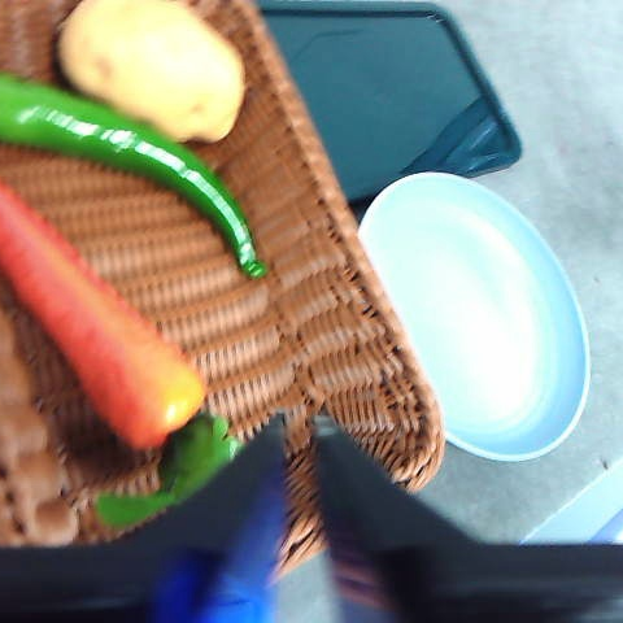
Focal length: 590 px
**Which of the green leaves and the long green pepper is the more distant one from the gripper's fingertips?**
The long green pepper.

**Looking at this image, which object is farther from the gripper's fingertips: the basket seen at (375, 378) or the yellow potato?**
The yellow potato.

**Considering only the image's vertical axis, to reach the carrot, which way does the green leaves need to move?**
Up.

